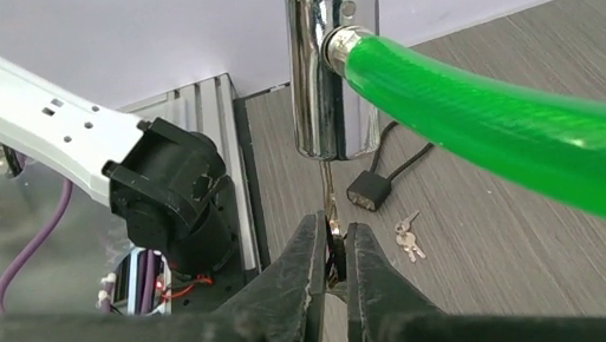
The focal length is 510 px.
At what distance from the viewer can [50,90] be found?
402 mm

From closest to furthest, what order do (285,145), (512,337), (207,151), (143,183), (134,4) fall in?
1. (512,337)
2. (143,183)
3. (207,151)
4. (285,145)
5. (134,4)

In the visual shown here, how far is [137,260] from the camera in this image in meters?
0.534

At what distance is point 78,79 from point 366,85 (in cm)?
70.0

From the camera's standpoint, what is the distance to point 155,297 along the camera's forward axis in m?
0.498

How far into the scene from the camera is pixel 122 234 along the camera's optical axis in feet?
1.853

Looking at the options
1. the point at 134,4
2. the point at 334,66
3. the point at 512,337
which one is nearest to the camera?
the point at 512,337

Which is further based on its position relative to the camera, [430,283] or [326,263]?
[430,283]

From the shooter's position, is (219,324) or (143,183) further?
(143,183)

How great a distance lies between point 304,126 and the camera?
0.124 meters

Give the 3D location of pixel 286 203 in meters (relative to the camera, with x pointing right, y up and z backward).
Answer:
(-0.016, -0.034, -0.535)

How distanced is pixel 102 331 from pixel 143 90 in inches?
29.20

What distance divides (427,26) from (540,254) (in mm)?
431

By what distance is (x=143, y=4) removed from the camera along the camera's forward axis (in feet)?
2.136

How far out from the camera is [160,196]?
15.27 inches

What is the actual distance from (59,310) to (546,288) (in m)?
0.451

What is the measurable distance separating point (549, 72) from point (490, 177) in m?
0.172

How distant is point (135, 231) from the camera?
16.68 inches

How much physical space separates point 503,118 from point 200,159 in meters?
0.368

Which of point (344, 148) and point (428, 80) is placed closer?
point (428, 80)

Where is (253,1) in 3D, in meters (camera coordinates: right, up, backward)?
(-0.063, 0.220, -0.670)

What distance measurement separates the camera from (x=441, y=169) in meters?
0.506

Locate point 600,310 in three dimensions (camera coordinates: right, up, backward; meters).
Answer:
(0.225, -0.106, -0.366)
